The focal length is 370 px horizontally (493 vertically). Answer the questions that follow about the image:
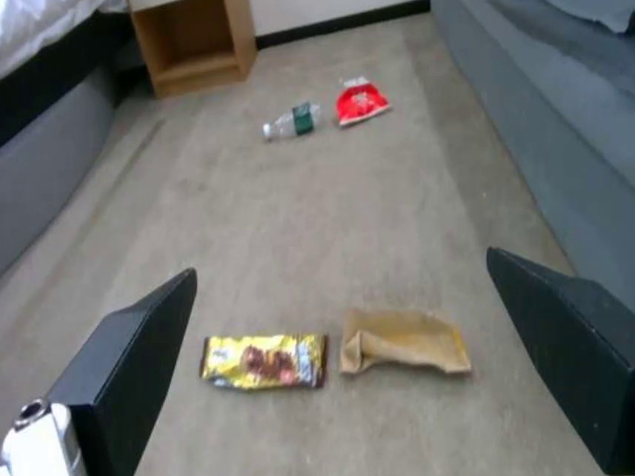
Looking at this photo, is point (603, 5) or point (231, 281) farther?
point (231, 281)

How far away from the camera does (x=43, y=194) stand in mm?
1005

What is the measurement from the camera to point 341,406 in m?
0.515

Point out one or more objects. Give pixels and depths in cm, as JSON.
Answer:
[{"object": "paper bag", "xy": [403, 342], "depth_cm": 51.6}, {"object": "wrapper", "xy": [264, 360], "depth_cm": 57.4}]

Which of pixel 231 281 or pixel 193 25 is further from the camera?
pixel 193 25

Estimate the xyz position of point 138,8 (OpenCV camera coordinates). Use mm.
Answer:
(-689, -665, 1388)

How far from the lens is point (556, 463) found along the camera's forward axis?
1.391 ft

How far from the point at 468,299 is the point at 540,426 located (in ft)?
0.577

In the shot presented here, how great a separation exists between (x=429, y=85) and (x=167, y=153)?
2.786 ft

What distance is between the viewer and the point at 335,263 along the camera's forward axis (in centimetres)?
70.7

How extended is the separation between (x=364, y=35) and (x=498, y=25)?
93.7cm

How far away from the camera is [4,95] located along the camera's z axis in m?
0.930

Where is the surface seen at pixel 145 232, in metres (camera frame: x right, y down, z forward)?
(-0.426, -0.011, 0.904)

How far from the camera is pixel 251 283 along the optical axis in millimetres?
712

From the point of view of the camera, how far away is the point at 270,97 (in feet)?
4.361

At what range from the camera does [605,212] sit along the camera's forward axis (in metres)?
0.474

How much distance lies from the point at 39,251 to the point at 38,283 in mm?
128

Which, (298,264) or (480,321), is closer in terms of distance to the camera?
(480,321)
